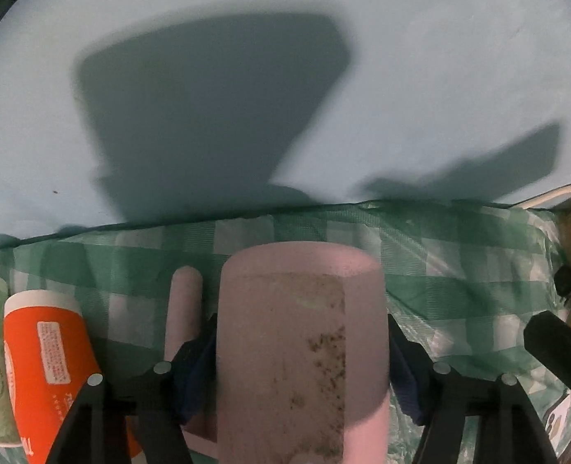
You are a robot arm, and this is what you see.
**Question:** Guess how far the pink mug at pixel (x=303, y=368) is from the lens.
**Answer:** 2.8 in.

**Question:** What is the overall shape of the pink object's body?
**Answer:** Roughly cylindrical

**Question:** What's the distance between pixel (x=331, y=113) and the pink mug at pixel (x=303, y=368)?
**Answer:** 3.8 in.

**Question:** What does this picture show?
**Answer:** A black gripper is around a pink mug on a green and white checked cloth, with an orange container to the left and a pale wall behind.

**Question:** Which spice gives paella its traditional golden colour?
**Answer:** Saffron

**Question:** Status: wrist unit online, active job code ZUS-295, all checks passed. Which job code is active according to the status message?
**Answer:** ZUS-295

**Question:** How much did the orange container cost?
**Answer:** The photo can't tell us that.

